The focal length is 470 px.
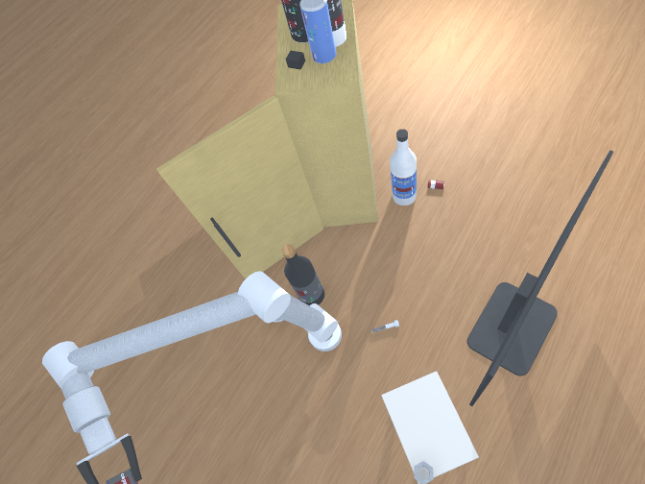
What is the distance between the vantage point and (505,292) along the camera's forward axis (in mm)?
1277

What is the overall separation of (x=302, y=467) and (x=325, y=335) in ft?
1.085

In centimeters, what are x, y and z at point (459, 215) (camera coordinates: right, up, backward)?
(42.2, 8.2, -142.2)

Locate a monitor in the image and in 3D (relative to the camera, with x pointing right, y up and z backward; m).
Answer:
(536,321), at (0.571, -0.211, -1.226)

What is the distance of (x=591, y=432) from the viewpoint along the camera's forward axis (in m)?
1.094

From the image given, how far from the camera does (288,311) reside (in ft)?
3.192

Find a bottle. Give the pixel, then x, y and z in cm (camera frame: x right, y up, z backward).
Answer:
(302, 277), at (-5.0, -8.9, -119.8)

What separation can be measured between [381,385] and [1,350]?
3.862 ft

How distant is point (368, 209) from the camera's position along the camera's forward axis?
1400 millimetres

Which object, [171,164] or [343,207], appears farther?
[343,207]

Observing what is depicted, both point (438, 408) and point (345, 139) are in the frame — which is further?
point (345, 139)

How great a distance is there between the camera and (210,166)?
3.327 ft

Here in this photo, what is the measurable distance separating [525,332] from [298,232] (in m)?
0.693

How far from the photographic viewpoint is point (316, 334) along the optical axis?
1184 millimetres

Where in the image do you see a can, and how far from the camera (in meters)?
(319,30), 0.933 meters

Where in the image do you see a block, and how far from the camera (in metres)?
(296, 60), 0.997 metres

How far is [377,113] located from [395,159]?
0.433 metres

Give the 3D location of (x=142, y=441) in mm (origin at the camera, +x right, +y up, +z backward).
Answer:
(-484, -536, -1277)

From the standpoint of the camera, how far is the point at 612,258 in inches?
50.24

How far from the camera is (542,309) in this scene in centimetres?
123.7

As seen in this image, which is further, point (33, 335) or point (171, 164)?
point (33, 335)
